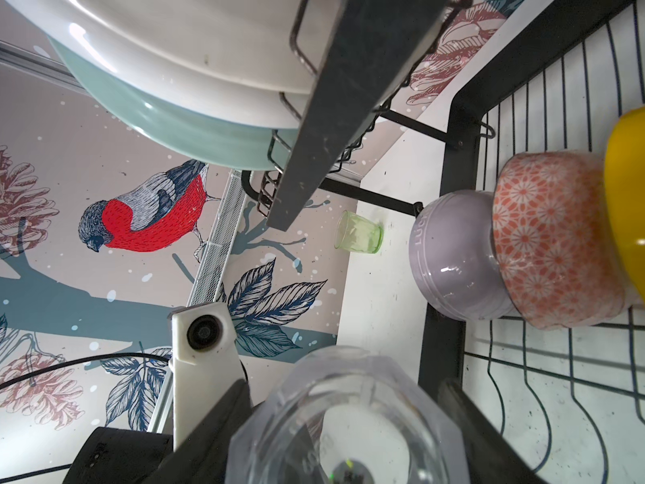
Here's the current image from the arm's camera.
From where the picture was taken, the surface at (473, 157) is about 12 inches away.
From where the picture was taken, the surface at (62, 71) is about 28 inches away.
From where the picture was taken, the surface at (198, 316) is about 7 inches away.
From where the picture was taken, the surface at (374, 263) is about 24 inches away.
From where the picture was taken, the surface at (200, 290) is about 27 inches away.
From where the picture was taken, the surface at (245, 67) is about 3 inches away.
